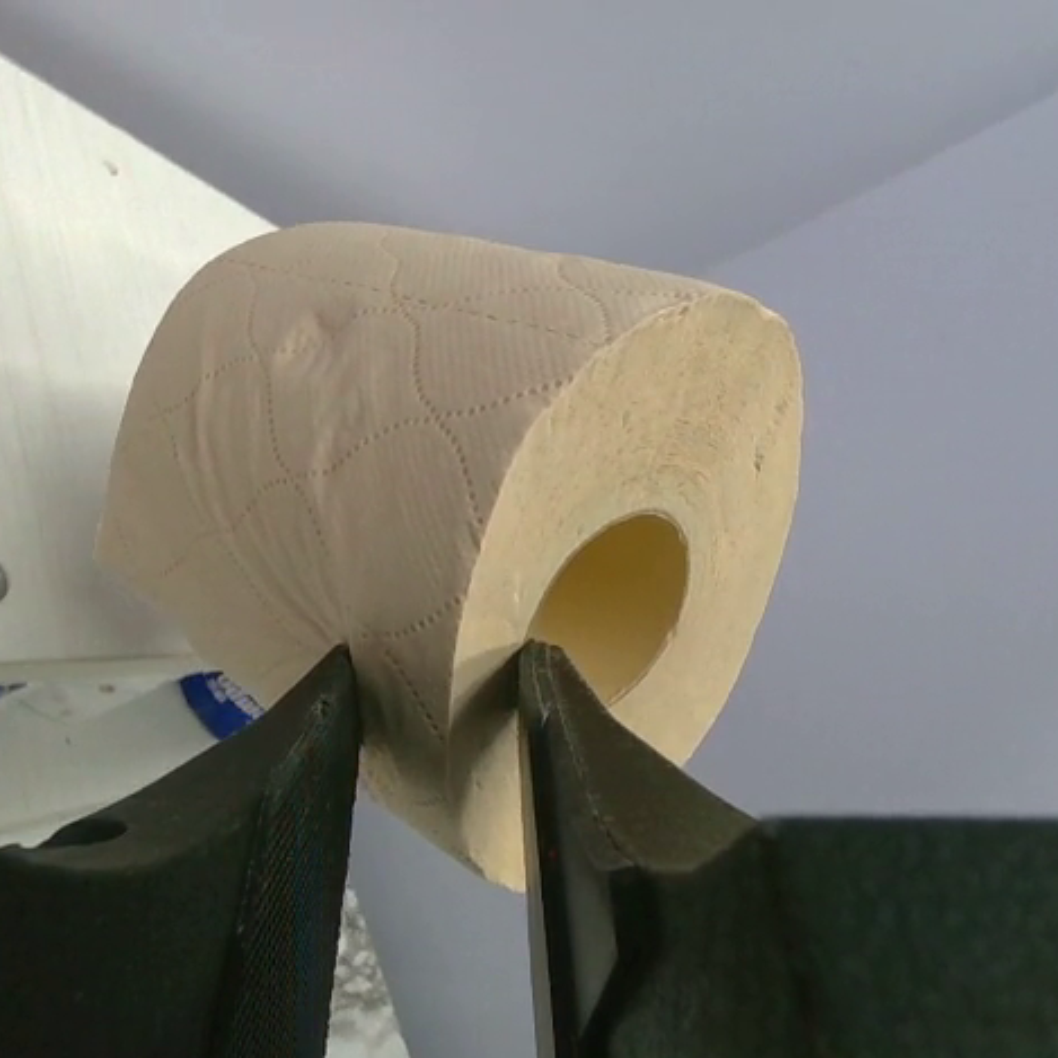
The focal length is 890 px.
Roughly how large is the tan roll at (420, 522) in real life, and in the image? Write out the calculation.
Physical span ≈ 13.9 cm
Edge pixels: (123, 423), (752, 633)
Span in the image = √((752 − 123)² + (633 − 423)²) = 663 px
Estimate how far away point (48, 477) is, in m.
0.225
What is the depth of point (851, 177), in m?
0.649
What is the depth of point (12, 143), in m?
0.263
